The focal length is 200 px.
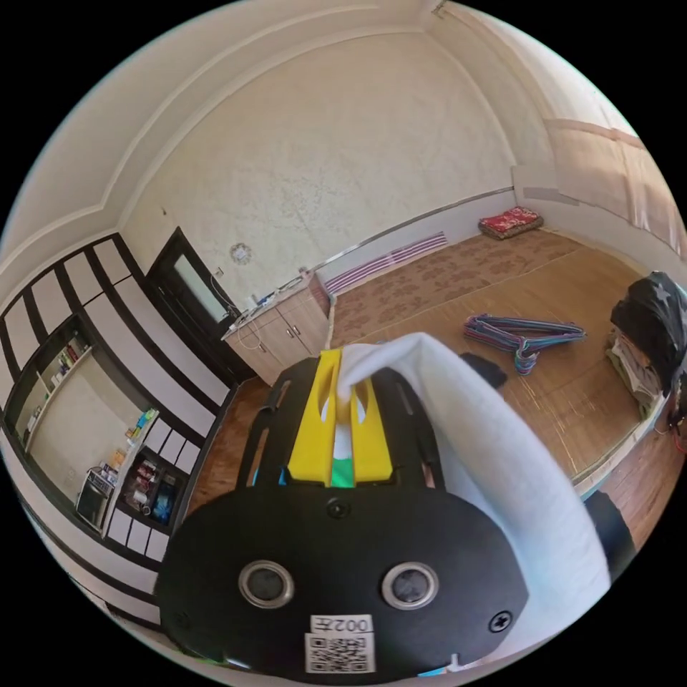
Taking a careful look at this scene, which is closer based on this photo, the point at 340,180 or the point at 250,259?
the point at 340,180

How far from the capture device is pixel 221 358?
9.244 feet

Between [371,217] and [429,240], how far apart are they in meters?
0.624

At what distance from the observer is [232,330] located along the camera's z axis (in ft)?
6.493

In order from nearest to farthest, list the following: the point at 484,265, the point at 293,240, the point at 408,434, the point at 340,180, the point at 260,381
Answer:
1. the point at 408,434
2. the point at 484,265
3. the point at 340,180
4. the point at 293,240
5. the point at 260,381

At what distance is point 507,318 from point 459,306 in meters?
0.365

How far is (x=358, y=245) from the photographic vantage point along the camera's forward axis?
6.003 feet

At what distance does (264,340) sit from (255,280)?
0.703m

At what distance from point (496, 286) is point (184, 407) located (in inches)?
136.53

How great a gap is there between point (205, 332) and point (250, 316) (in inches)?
47.51

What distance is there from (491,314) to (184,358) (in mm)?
3364

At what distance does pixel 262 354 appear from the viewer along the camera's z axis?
2128 millimetres

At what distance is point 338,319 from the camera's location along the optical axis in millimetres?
1679

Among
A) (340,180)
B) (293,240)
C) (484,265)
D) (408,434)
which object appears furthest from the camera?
(293,240)

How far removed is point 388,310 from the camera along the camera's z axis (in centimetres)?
137.7

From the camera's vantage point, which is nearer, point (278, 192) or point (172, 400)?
point (278, 192)

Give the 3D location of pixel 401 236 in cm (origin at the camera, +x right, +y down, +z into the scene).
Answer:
(54.1, -110.5, 176.1)

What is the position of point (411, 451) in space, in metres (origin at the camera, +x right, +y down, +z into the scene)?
(0.024, 0.037, 0.066)

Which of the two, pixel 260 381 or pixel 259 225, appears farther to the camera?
pixel 260 381

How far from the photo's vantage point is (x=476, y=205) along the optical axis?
4.826 ft

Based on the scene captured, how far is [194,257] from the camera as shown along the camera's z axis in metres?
1.884

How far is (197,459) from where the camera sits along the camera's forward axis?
2033 millimetres

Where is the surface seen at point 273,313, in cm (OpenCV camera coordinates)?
(-68.5, -34.6, 183.2)
